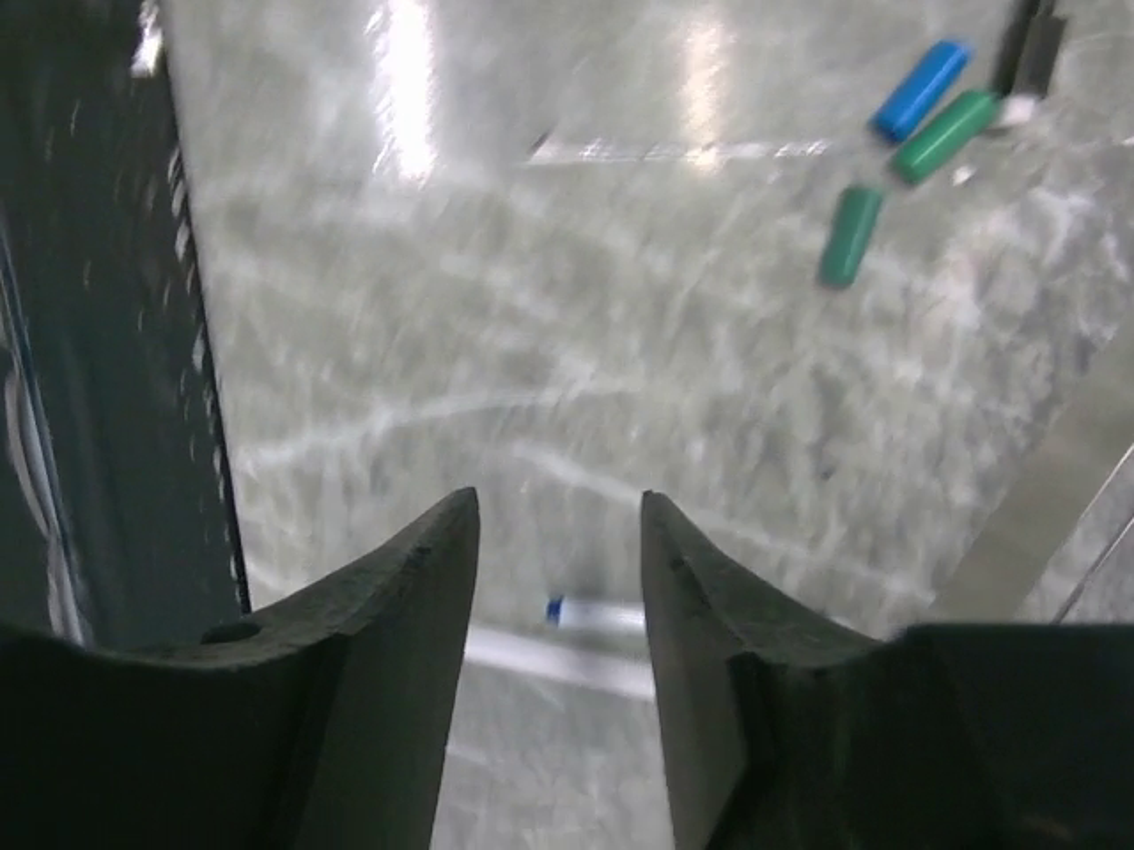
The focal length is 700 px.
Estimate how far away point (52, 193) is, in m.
0.228
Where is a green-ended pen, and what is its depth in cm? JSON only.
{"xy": [860, 204], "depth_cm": 22.0}
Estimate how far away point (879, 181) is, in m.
0.226
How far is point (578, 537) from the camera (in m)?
0.257
